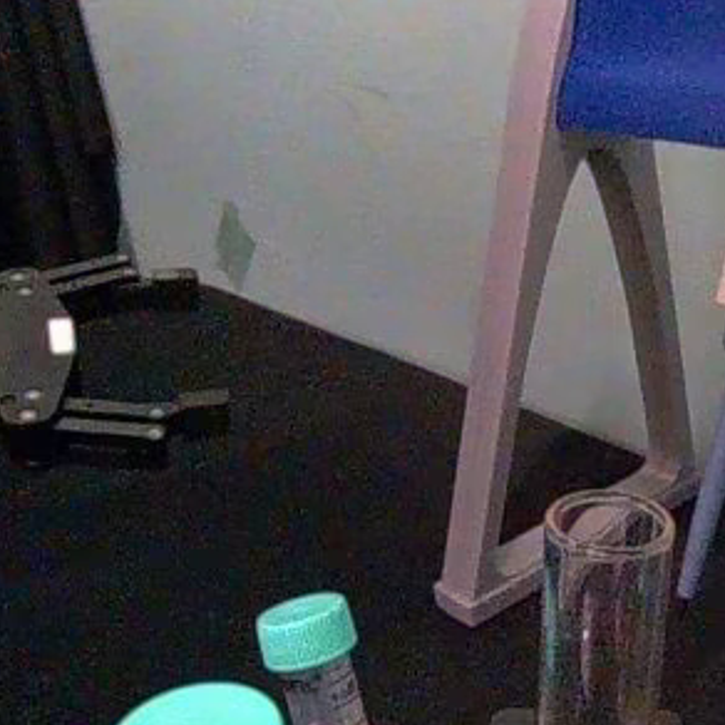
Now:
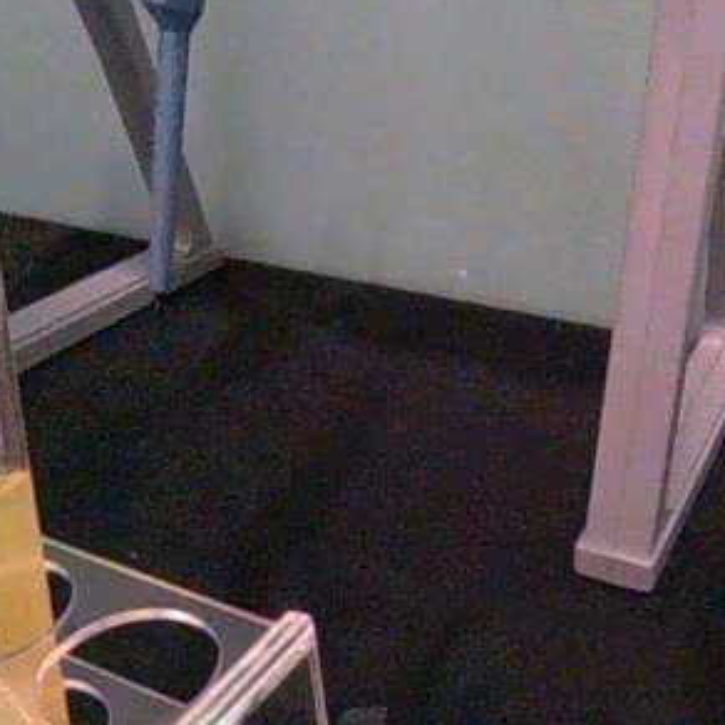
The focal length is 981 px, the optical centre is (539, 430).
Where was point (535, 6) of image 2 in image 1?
out of view
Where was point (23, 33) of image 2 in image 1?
[554, 259]
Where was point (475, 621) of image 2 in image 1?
out of view
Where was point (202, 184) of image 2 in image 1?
[693, 413]
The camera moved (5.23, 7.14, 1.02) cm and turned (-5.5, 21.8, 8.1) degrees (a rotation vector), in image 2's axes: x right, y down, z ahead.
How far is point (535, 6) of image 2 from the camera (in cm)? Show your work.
In image 1: out of view, so can't triangulate
Depth ≈ 40.8 cm
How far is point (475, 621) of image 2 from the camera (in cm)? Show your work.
In image 1: out of view, so can't triangulate
Depth ≈ 28.8 cm
